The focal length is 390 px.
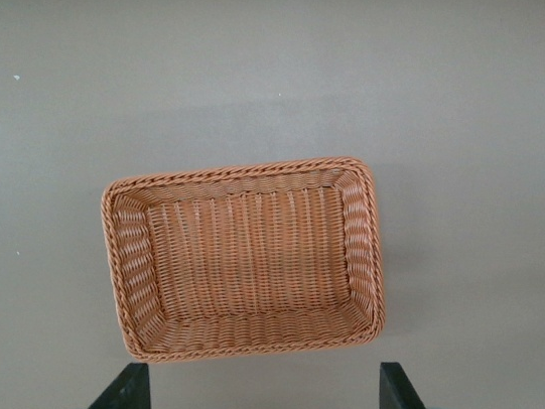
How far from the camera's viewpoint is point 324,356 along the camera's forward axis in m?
0.56

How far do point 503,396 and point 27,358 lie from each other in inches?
28.17

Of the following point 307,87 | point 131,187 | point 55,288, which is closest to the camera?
point 131,187

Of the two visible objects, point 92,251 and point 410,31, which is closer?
point 410,31

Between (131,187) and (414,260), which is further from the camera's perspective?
(414,260)

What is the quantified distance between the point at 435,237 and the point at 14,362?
648 mm

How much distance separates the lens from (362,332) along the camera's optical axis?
49.4 cm

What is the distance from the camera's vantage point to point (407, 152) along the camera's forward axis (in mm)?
538

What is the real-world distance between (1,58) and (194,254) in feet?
1.22

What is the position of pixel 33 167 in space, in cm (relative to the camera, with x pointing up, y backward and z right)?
(5.1, -56.4, -33.5)

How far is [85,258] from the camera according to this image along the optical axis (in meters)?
0.57

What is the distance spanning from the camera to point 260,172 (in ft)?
1.60

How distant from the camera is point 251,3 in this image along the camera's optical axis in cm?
53.5

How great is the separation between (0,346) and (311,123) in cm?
56.2

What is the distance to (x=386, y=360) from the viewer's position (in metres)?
0.56

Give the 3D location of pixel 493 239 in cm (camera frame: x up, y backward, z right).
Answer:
(-4.9, -54.0, 31.6)

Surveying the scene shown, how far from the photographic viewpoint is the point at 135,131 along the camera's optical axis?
0.55 m

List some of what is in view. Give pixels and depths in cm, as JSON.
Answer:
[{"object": "brown basket", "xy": [236, 169], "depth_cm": 48.7}]
